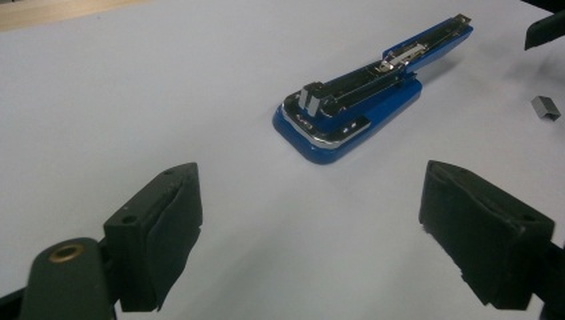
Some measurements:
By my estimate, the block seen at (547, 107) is 26 centimeters from the camera.
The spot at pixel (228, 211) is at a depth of 17 centimeters.
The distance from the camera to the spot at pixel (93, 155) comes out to 18 centimeters.
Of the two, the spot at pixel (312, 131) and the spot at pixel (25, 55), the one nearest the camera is the spot at pixel (312, 131).
